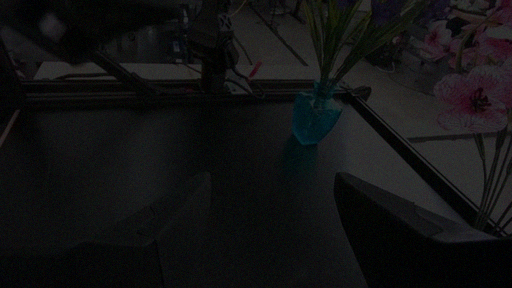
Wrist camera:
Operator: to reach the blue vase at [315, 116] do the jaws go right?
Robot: yes
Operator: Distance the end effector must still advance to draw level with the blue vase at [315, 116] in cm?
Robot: about 35.8 cm
